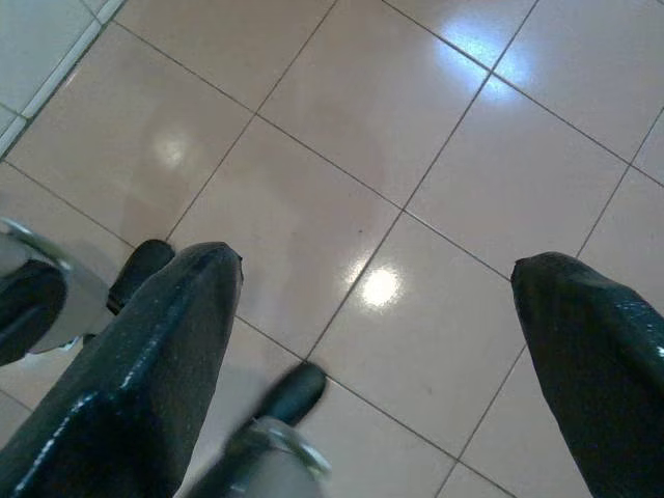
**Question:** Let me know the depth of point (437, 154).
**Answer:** 728 mm

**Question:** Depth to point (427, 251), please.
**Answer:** 710 mm

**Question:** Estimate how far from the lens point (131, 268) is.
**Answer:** 666 mm

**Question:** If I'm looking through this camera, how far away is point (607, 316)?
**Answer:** 68 mm

